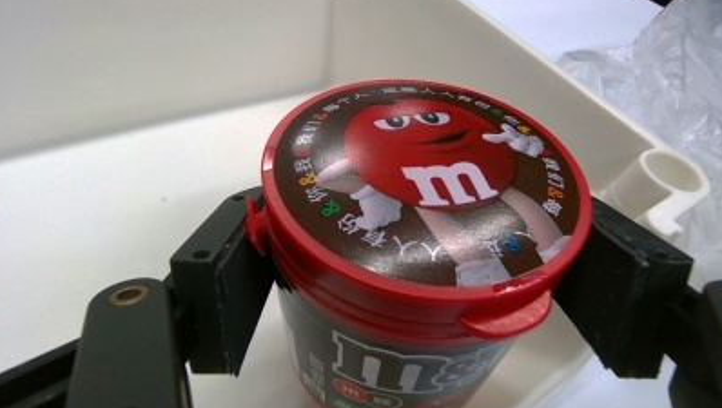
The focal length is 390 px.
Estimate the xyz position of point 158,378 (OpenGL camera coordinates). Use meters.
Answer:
(-0.026, -0.022, -0.050)

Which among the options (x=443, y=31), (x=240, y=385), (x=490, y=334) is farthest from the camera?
(x=443, y=31)

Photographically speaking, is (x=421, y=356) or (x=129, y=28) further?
(x=129, y=28)

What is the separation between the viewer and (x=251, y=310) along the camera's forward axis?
0.286 ft

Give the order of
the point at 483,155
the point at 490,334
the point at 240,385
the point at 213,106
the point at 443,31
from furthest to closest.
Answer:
the point at 213,106 → the point at 443,31 → the point at 240,385 → the point at 483,155 → the point at 490,334

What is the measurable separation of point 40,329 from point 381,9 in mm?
197

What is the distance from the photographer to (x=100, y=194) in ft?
0.561

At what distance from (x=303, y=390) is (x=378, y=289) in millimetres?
90

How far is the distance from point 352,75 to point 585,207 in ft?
0.591

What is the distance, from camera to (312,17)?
210 millimetres

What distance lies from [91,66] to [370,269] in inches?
6.92

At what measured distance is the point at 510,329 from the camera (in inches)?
2.49

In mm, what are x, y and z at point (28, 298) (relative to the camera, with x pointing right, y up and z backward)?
(-119, -34, -140)

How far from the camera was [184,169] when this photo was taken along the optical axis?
0.610 ft

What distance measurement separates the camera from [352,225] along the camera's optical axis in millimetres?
68

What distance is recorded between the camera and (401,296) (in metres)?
0.060

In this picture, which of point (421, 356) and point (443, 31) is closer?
point (421, 356)

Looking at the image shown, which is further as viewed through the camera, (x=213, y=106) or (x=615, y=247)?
(x=213, y=106)

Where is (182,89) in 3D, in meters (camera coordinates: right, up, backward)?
(-0.090, 0.057, -0.198)

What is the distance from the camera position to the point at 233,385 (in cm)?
13.1

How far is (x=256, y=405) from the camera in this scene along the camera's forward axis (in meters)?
0.128

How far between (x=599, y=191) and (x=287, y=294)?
0.355 ft

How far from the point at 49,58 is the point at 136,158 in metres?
0.050
